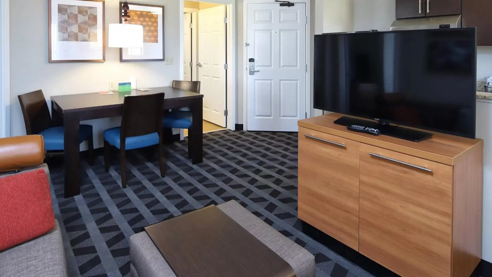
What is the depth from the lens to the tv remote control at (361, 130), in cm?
196.0
